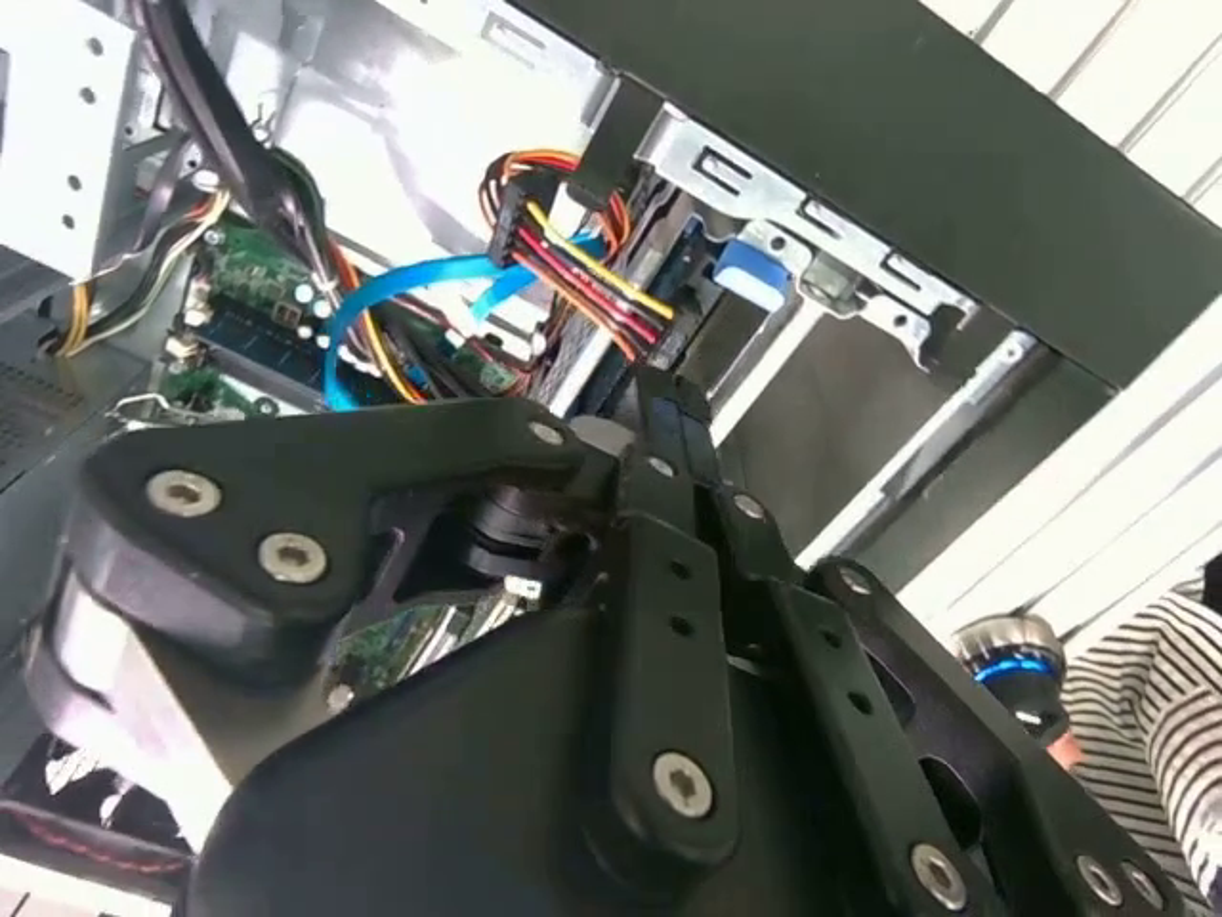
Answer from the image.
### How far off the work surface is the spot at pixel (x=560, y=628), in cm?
It's 27.2 centimetres up.

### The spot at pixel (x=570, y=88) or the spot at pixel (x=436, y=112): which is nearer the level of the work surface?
It's the spot at pixel (x=436, y=112).

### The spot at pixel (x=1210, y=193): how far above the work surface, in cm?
Its height is 0.0 centimetres.

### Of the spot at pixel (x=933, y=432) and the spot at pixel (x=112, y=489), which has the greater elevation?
The spot at pixel (x=112, y=489) is higher.

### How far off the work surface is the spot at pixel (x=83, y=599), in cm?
It's 28.4 centimetres up.

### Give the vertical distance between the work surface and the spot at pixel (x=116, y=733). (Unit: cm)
It's 28.8 centimetres up.

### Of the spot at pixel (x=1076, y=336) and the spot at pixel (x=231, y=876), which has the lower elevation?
It's the spot at pixel (x=1076, y=336).

